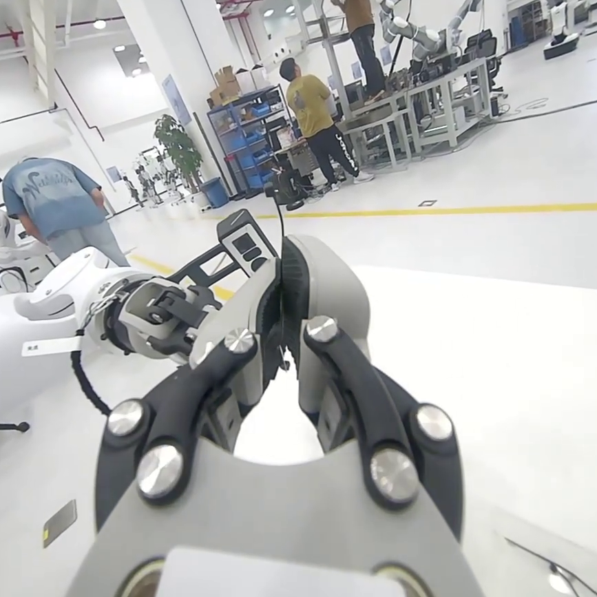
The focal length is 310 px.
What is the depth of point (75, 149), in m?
6.54
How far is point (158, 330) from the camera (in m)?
0.19
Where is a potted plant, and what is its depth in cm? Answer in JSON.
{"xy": [169, 133], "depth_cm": 532.9}
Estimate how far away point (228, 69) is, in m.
4.62
